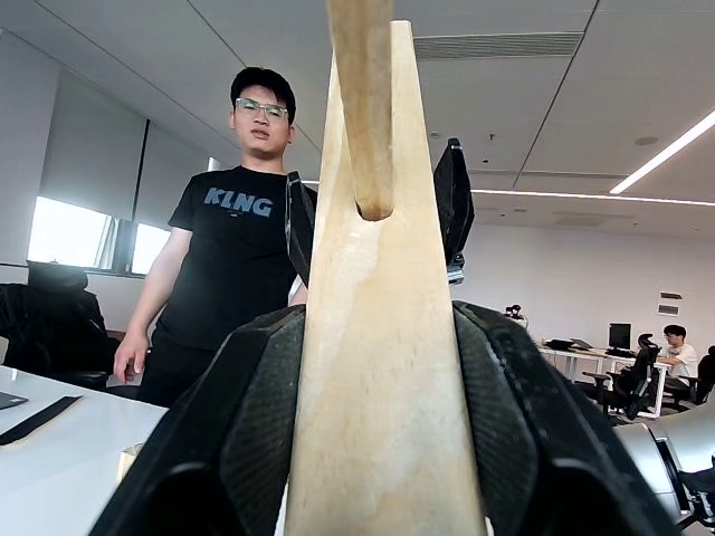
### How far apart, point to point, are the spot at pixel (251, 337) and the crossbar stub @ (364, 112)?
2.1 in

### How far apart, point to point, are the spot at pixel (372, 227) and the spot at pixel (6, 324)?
81.8 in

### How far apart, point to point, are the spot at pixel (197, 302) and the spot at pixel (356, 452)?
39.0 in

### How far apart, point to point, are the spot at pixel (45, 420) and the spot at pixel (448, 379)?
38.4 in

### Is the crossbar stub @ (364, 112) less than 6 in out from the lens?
yes

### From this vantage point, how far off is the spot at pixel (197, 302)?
36.9 in

